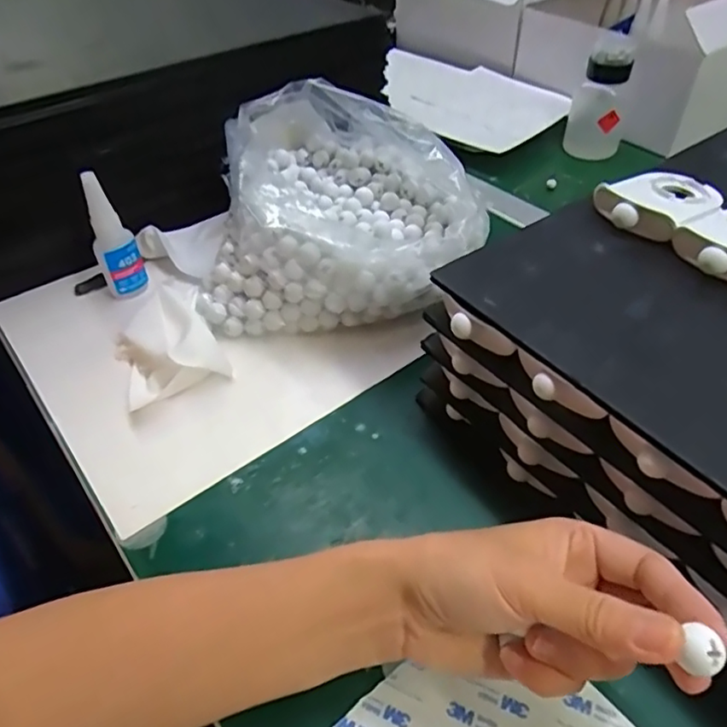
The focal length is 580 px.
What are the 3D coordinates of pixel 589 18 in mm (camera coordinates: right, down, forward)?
(325, -498, 844)

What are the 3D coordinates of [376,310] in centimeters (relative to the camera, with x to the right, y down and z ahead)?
(1.0, -4.1, 44.7)

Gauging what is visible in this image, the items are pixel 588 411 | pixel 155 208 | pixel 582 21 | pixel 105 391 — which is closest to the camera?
pixel 588 411

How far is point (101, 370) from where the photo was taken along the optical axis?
0.444 metres

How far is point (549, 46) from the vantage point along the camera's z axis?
81.9 centimetres

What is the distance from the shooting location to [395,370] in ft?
1.479

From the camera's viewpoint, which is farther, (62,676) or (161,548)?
(161,548)

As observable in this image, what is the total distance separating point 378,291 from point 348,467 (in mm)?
135

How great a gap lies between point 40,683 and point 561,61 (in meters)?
0.923

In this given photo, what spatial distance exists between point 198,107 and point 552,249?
14.02 inches

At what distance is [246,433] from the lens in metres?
0.402

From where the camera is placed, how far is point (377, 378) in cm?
44.5

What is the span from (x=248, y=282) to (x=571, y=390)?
26.7 centimetres

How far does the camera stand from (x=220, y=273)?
1.539 feet

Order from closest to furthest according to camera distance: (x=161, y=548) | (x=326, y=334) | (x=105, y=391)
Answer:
(x=161, y=548), (x=105, y=391), (x=326, y=334)

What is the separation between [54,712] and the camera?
0.258 meters

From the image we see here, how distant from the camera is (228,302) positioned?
46.6cm

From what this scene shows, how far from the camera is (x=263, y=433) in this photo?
15.89 inches

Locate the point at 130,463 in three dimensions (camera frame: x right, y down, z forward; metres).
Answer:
(-0.152, 0.065, 0.382)

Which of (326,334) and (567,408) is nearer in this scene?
(567,408)

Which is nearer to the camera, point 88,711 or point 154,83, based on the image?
point 88,711

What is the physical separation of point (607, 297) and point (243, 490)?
24.9 cm

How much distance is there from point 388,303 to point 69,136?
29.7cm
